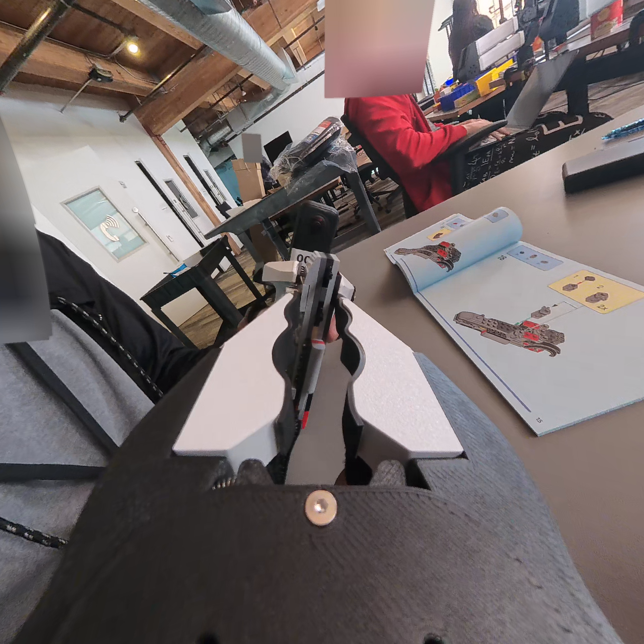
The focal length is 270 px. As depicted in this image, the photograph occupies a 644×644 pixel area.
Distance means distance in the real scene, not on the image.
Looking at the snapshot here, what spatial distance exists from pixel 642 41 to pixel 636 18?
7.4cm

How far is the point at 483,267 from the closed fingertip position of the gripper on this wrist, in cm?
23.6

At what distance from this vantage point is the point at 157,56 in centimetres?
433.5

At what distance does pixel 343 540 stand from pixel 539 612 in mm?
30

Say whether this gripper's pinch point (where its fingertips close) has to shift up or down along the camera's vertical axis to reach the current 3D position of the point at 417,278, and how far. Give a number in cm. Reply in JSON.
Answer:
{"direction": "up", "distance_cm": 3.5}

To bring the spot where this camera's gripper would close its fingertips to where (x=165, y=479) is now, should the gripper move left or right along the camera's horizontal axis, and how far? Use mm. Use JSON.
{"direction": "left", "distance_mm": 32}

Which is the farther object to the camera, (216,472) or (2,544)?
(2,544)

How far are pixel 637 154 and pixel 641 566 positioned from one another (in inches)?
14.92

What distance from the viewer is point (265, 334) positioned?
102mm

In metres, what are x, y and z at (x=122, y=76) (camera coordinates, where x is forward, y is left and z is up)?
(3.964, 2.926, 3.600)

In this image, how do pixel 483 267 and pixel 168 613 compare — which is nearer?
pixel 168 613

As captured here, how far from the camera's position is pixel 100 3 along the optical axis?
3063 mm

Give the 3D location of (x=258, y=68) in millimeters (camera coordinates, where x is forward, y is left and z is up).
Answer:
(4390, 1038, 4123)

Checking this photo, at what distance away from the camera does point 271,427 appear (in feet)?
0.23

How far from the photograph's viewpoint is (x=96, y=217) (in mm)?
3541

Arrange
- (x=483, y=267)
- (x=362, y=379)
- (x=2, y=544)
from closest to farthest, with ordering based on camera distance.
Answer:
(x=362, y=379)
(x=2, y=544)
(x=483, y=267)

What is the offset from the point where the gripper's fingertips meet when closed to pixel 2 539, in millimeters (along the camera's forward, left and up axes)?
(28, 212, -160)

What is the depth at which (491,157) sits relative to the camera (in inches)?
40.07

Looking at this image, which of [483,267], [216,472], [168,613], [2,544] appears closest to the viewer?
[168,613]

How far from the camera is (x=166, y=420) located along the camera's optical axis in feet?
0.23

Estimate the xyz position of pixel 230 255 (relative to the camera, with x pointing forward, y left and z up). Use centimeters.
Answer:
(230.1, 78.1, 56.4)

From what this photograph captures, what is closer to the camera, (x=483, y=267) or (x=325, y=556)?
(x=325, y=556)

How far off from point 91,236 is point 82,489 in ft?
14.46

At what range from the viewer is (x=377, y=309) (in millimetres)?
342

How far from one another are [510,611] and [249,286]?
252.5 centimetres

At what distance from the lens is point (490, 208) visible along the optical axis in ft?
1.30

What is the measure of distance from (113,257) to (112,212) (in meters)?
0.66
